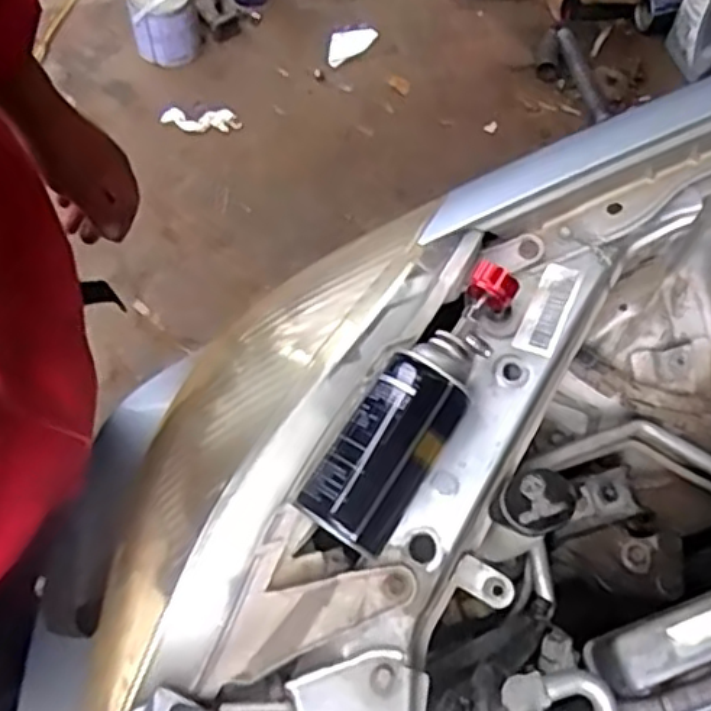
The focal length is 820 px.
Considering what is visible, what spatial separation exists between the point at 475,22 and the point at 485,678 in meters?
1.945

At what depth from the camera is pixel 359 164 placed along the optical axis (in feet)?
6.192

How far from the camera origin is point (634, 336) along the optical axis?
29.35 inches

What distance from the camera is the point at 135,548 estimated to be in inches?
25.97

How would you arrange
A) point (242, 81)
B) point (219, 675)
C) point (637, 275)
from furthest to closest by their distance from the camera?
point (242, 81) → point (637, 275) → point (219, 675)

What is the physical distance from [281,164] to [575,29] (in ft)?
3.084

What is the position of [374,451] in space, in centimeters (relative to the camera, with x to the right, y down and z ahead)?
(1.2, 5.8, 51.1)

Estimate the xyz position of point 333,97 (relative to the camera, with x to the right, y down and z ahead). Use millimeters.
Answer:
(-55, -642, 1989)

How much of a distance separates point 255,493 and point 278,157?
57.09 inches

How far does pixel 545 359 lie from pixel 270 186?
1391mm

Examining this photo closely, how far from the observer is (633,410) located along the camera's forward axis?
29.16 inches

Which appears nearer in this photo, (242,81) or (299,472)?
(299,472)

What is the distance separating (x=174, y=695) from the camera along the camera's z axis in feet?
1.820

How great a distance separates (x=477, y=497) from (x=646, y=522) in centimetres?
26.6

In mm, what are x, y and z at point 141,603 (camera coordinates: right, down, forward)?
(-158, 182, 642)

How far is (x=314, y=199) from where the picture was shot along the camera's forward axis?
1853 mm

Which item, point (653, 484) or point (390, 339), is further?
point (653, 484)

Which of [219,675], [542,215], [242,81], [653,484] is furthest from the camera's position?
[242,81]

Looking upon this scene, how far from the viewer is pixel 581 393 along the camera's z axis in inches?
29.87

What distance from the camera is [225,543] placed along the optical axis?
572 millimetres

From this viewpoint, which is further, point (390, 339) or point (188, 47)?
point (188, 47)

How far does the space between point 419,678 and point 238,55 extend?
184.0 centimetres

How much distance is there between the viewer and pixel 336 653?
1.752ft
